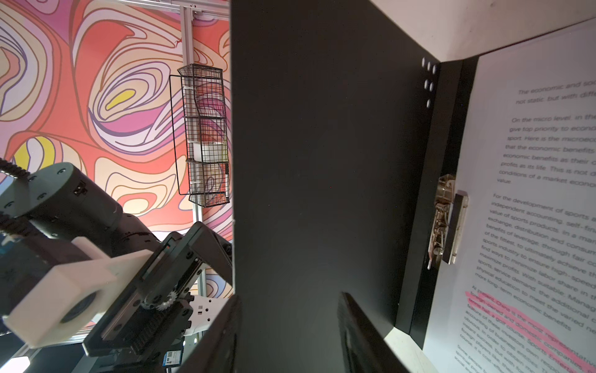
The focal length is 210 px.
Q: need distance point (530, 243) to the black binder at (322, 162)
No need to be exact. Spell it out.
A: One hundred seventy-seven millimetres.
Q: What's the range from the camera to the black binder at (322, 162)? No need to be exact. Spell it out.
A: One hundred twenty-two millimetres.
Q: What depth does the camera see point (348, 199) at? No need to be exact. Spell it out.
A: One hundred forty-eight millimetres.
Q: Tell me the distance from the viewpoint to point (100, 31). No need to be exact. Spell it out.
A: Five hundred eighty-four millimetres.
Q: Is the separation between point (416, 279) and the camera under 560 millimetres? True or false?
A: True.
Q: Quick one: depth of point (271, 169)? No need to be exact. Spell it out.
A: Ninety-eight millimetres.
Q: camera to point (332, 85) distance pls
No need to be exact. Spell it out.
A: One hundred fifteen millimetres.
